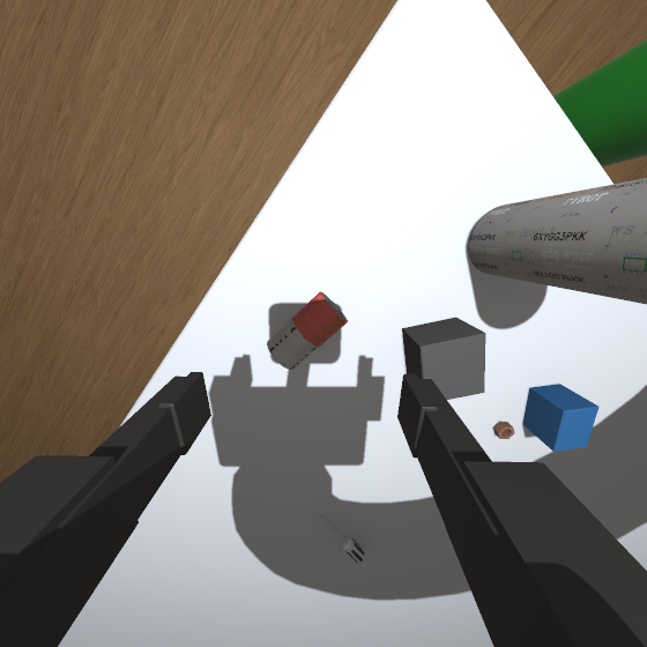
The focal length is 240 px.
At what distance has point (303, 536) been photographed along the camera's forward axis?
12.11 inches

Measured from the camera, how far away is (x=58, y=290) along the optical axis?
32.17 inches

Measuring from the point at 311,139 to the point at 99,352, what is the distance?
1.136 meters

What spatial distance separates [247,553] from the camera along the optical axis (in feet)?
1.033

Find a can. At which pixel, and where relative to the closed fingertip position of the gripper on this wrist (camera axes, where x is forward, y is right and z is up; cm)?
(570, 240), offset (0.6, 12.8, 7.3)

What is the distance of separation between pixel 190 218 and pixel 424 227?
805 mm

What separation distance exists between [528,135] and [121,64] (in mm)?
992

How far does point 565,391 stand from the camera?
0.232 m

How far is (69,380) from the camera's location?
931mm

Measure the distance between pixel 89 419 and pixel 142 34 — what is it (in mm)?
1315

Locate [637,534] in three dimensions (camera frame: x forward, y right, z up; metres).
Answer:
(0.334, 0.440, -0.296)

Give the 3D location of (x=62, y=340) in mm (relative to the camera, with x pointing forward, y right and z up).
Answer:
(876, -959, -62)

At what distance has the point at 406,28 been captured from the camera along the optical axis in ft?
0.492

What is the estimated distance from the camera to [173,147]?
696 millimetres

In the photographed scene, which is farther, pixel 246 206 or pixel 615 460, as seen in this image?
pixel 246 206

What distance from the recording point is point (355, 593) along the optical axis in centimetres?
35.5

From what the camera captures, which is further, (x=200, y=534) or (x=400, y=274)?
(x=200, y=534)

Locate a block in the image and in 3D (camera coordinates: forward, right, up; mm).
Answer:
(447,356), at (182, 95, -25)

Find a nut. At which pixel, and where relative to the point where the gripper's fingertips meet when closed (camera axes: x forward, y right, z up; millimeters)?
(504, 430), offset (141, 200, -79)

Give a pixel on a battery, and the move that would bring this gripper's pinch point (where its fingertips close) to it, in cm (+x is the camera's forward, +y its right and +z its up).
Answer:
[306, 332], offset (7.0, -0.3, 2.6)

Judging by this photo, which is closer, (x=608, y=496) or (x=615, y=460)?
(x=615, y=460)
